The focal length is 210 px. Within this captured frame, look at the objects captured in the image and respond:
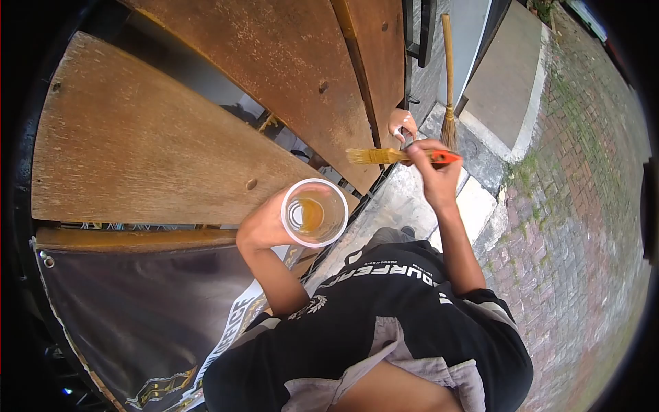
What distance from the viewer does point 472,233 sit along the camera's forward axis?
1298 mm

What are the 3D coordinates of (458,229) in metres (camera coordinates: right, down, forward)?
(0.197, 0.030, 0.295)

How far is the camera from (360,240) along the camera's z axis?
1.421m

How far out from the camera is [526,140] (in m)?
1.209

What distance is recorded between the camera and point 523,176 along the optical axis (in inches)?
48.46

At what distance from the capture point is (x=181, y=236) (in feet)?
0.737

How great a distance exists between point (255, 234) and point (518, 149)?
6.487 feet

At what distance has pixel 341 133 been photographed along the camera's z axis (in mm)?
397

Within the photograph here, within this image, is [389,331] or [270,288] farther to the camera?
[270,288]

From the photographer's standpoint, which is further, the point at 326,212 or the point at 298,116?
the point at 326,212

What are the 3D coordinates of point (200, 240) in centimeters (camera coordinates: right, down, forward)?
(-19.1, 4.1, 25.4)

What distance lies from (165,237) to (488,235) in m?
1.758

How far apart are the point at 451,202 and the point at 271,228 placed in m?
0.268

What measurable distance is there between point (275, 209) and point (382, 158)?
17.7cm

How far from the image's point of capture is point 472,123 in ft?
4.294

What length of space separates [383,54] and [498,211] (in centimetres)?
155.6

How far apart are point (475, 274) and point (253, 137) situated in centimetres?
41.6

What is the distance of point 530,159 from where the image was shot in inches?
47.83

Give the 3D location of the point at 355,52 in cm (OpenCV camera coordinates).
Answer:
(3.2, -24.5, 25.8)

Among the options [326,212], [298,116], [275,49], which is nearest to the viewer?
[275,49]

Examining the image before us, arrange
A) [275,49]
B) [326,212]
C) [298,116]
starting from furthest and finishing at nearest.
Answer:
[326,212]
[298,116]
[275,49]

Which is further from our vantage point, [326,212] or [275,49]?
[326,212]

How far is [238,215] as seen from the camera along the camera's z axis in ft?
0.965
